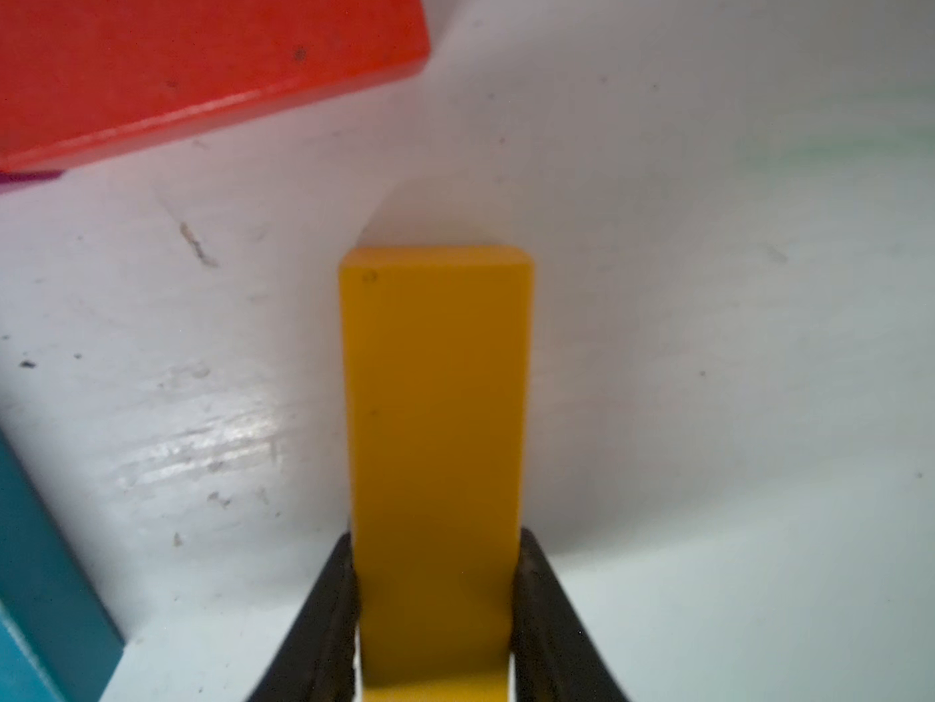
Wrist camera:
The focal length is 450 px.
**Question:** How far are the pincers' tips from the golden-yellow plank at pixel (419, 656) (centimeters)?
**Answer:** 1.9cm

